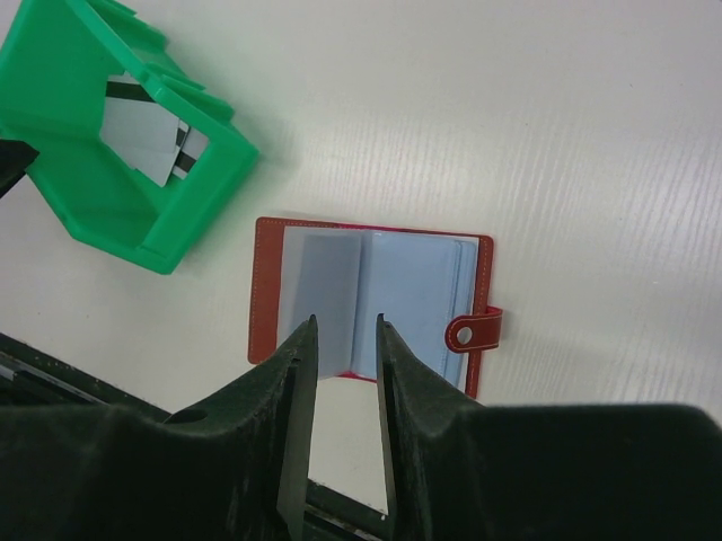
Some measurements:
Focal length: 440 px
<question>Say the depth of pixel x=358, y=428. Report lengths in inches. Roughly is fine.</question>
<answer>about 12 in</answer>
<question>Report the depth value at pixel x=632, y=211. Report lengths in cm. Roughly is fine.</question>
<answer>about 24 cm</answer>
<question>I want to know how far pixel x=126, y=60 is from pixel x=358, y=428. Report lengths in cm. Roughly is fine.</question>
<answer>about 28 cm</answer>
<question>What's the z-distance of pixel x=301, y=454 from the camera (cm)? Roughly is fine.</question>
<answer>about 11 cm</answer>
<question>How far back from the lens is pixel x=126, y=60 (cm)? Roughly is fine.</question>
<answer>about 26 cm</answer>
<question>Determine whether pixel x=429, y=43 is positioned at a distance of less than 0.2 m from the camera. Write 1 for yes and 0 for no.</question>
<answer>0</answer>
